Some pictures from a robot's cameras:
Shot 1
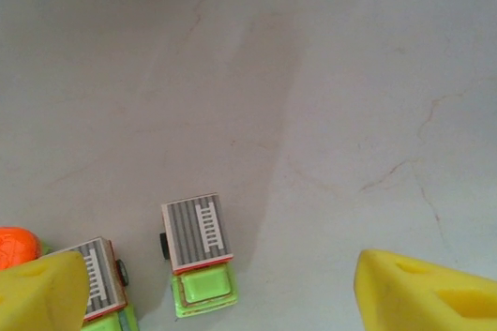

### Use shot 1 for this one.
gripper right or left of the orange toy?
Right.

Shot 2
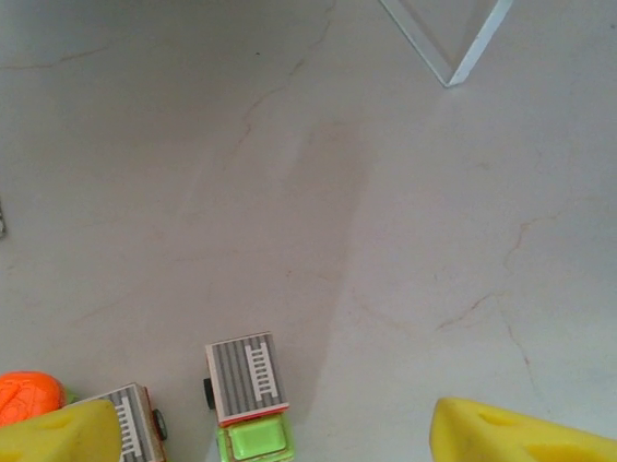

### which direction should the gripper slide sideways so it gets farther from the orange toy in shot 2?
Right.

